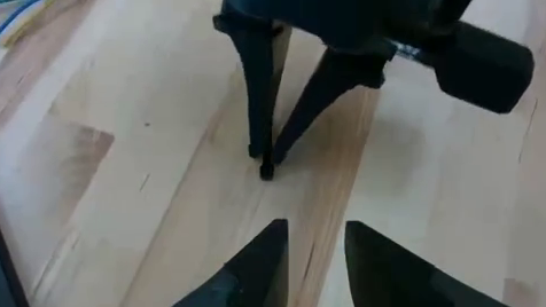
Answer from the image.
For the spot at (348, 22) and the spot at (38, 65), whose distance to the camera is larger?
The spot at (38, 65).
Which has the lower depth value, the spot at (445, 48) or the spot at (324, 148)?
The spot at (445, 48).
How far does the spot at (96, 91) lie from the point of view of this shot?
Approx. 24.0 cm.
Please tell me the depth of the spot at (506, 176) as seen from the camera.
Approx. 22.3 cm.
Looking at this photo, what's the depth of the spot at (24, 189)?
Approx. 21.3 cm.
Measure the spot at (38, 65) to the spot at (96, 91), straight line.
Approx. 4.4 cm.
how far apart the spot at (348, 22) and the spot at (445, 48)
Approx. 6.7 cm.
